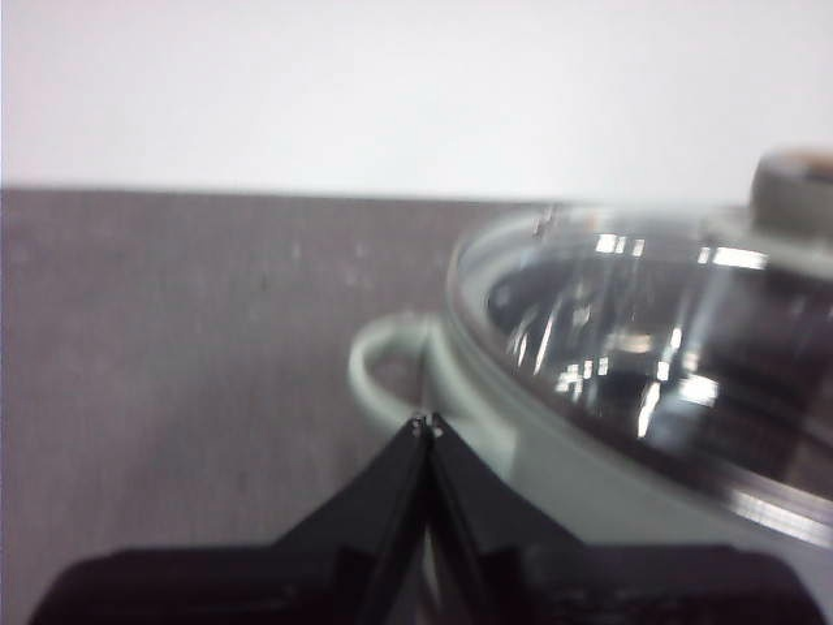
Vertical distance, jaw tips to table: 14.9 cm
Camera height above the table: 23.7 cm
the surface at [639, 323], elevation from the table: 8.1 cm
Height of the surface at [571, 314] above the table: 9.1 cm
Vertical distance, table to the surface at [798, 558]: 13.1 cm
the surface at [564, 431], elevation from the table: 13.2 cm
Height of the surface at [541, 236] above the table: 13.4 cm
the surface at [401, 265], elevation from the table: 0.0 cm
